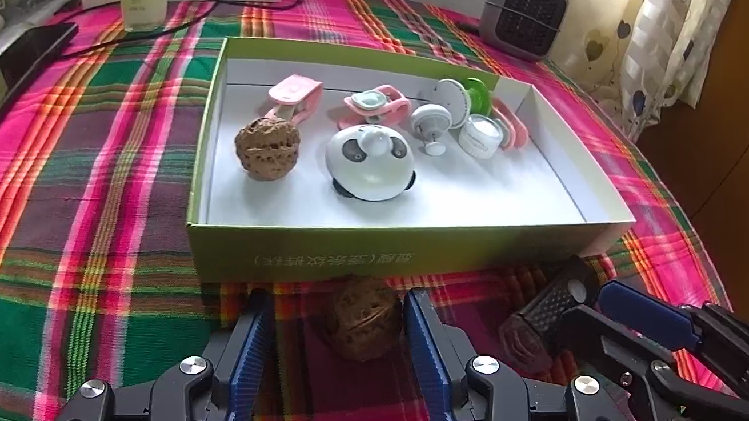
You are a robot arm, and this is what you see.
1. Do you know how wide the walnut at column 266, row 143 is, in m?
0.030
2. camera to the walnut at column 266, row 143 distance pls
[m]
0.150
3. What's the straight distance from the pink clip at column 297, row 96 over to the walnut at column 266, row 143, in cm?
4.2
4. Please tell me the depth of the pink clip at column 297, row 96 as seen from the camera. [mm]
178
